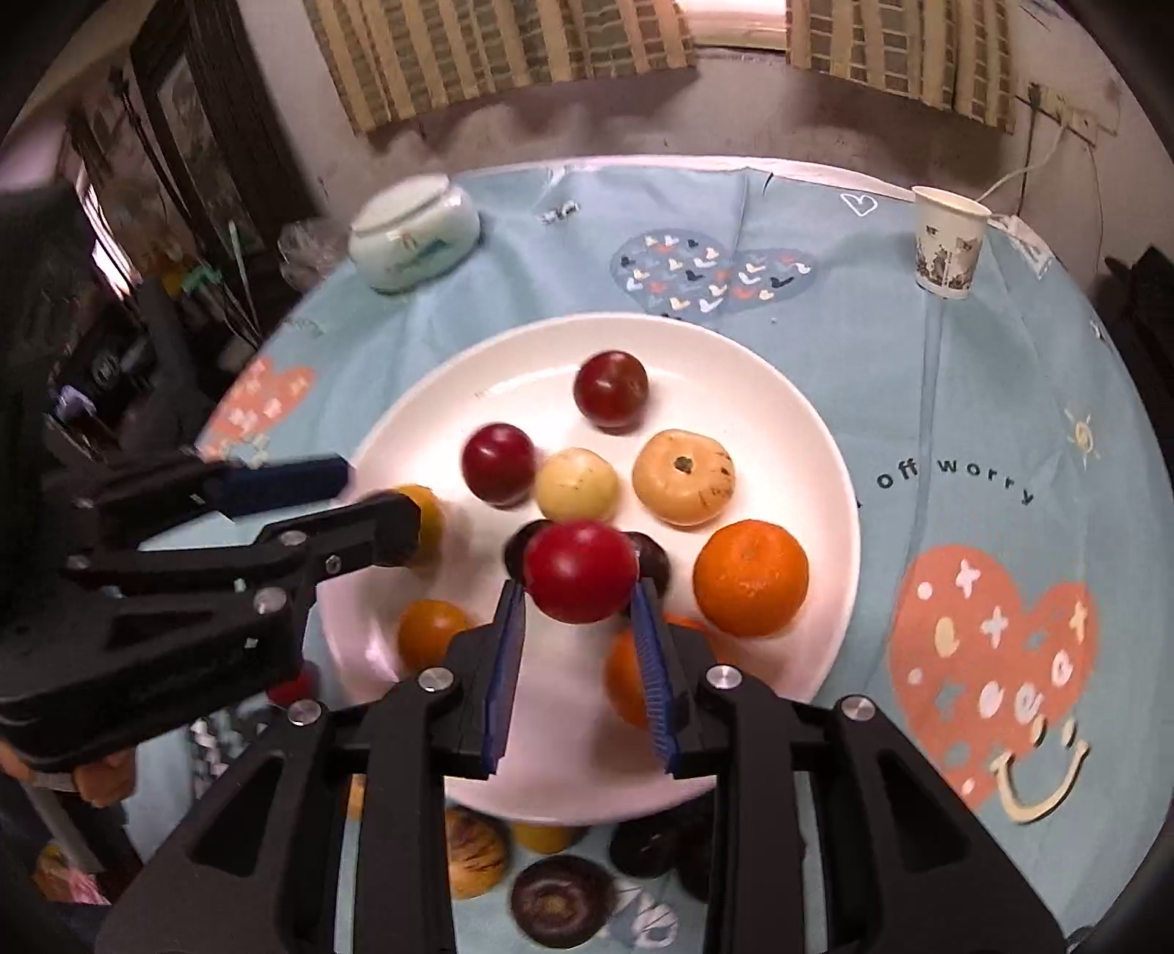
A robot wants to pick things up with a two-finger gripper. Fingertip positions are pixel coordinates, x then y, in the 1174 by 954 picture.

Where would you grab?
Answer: [[612, 495], [754, 495]]

